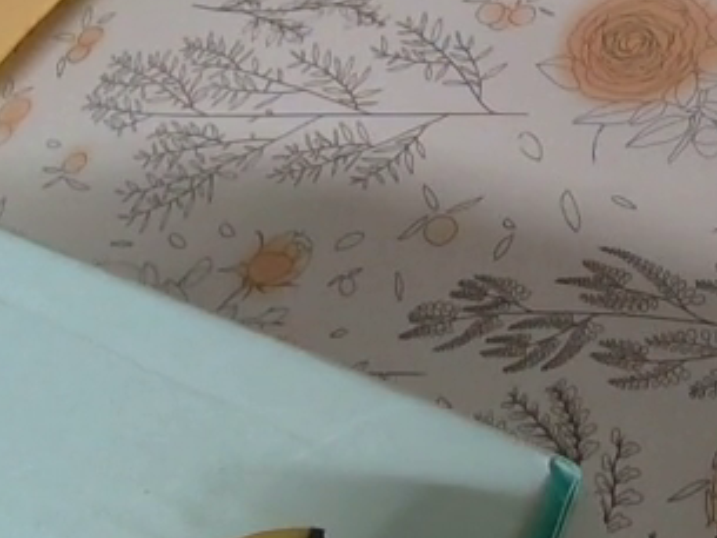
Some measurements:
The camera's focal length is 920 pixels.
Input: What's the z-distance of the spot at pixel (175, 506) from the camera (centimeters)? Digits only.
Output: 11.1
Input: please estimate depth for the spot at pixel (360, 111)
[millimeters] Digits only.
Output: 276
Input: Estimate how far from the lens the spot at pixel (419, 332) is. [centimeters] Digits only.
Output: 23.1
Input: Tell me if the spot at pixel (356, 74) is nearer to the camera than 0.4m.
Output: Yes
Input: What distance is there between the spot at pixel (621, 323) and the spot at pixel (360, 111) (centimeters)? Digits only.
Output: 10.7
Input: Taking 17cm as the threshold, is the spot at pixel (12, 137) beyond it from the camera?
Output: Yes
